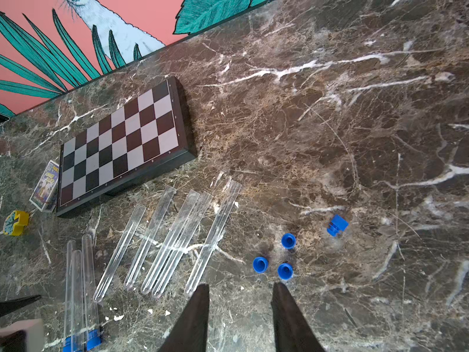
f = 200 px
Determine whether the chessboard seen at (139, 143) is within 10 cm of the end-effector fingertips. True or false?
False.
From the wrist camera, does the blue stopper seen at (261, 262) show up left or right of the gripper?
Right.
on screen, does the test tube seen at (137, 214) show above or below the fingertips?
Above.
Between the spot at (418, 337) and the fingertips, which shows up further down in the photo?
The spot at (418, 337).
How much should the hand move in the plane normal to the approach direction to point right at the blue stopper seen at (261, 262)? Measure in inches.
Right: 1.0 in, then down: 3.7 in.
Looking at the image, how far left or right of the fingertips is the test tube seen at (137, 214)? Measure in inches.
Left: 6.6 in.
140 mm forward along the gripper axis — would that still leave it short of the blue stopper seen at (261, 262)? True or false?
False.
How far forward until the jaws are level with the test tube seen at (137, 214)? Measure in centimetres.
About 20.3 cm.
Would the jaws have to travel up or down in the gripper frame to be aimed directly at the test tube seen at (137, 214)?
Down.
